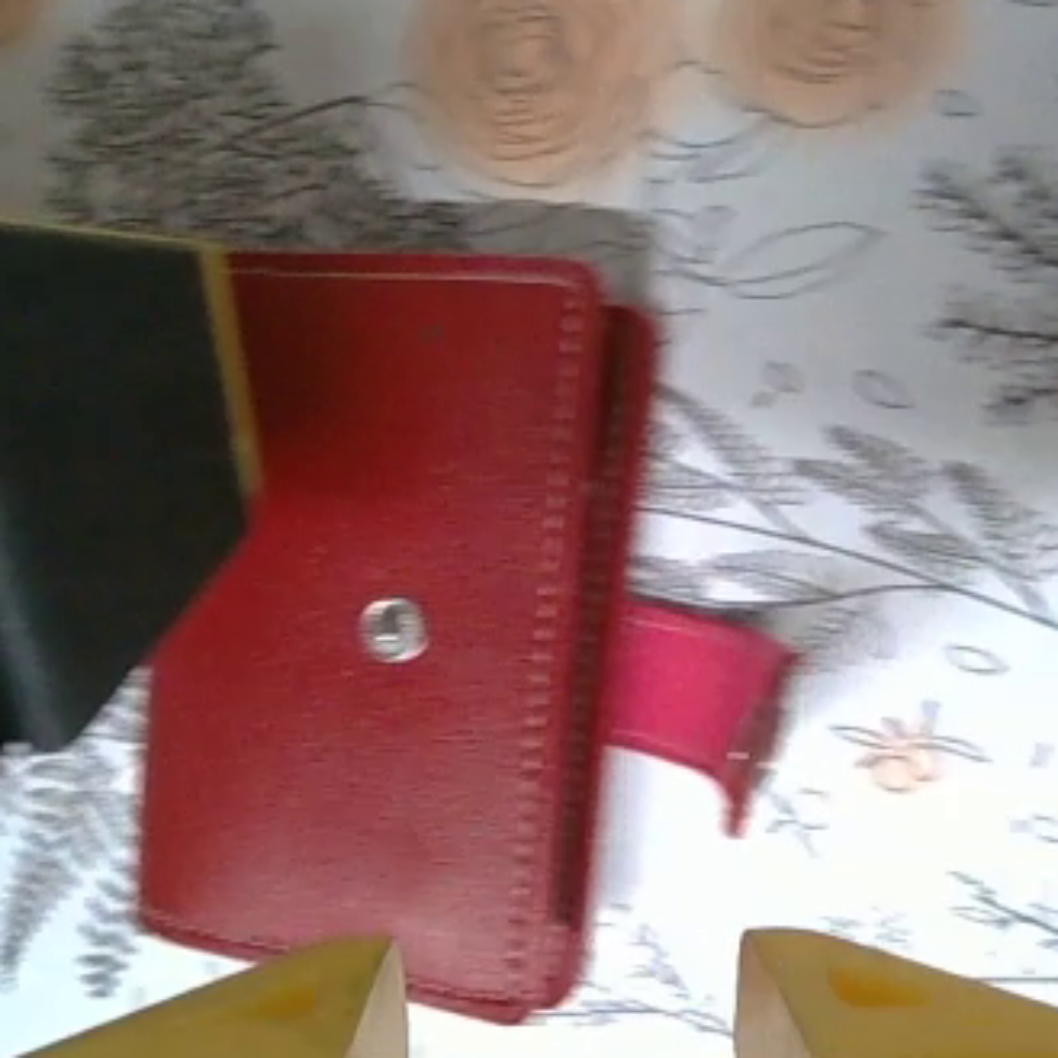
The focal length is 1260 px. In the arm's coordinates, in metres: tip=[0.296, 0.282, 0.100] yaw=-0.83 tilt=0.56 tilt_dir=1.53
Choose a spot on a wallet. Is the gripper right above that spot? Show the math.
Wallet: pixel (393, 696)
Spot straight below the gripper: (821, 737)
Error right in the picture ≈ -0.054 m
Error up in the picture ≈ 0.006 m
Picture right, in the arm's axes = (cos(yaw), sin(yaw)) = (cos(-0.83), sin(-0.83)) = (0.675, -0.738)
Picture up, in the arm's axes = (-sin(yaw), cos(yaw)) = (0.738, 0.675)
Move = error right * picture right + error up * picture up = -0.054 * (0.675, -0.738) + 0.006 * (0.738, 0.675) = (-0.032, 0.044) m
New position = tip + move = (0.296, 0.282) + (-0.032, 0.044) = (0.264, 0.326) m
Length of the move = sqrt((-0.032)^2 + 0.044^2) = 0.054 m
Lined up (within 0.02 m)? 0.054 >= 0.02, so no
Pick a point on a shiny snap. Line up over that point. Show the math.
Shiny snap: pixel (393, 622)
Spot straight below the gripper: (821, 737)
Error right in the picture ≈ -0.054 m
Error up in the picture ≈ 0.017 m
Picture right, in the arm's axes = (cos(yaw), sin(yaw)) = (cos(-0.83), sin(-0.83)) = (0.675, -0.738)
Picture up, in the arm's axes = (-sin(yaw), cos(yaw)) = (0.738, 0.675)
Move = error right * picture right + error up * picture up = -0.054 * (0.675, -0.738) + 0.017 * (0.738, 0.675) = (-0.024, 0.051) m
New position = tip + move = (0.296, 0.282) + (-0.024, 0.051) = (0.272, 0.333) m
Length of the move = sqrt((-0.024)^2 + 0.051^2) = 0.056 m
Lined up before moving (within 0.02 m)? 0.056 >= 0.02, so no
